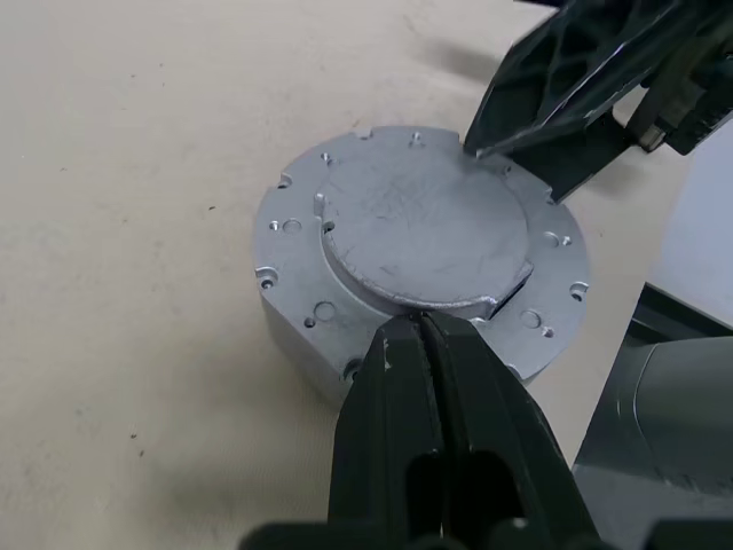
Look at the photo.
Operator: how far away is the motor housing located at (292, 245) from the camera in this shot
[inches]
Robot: ~4.5 in
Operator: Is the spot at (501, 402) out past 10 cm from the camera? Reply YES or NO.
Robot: NO
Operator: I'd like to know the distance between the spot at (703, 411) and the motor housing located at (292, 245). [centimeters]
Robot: ~28.0 cm
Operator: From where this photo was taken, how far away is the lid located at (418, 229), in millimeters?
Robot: ~116 mm
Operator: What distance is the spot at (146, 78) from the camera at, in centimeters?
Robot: ~19.3 cm
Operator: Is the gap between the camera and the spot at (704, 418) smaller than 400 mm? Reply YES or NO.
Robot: YES
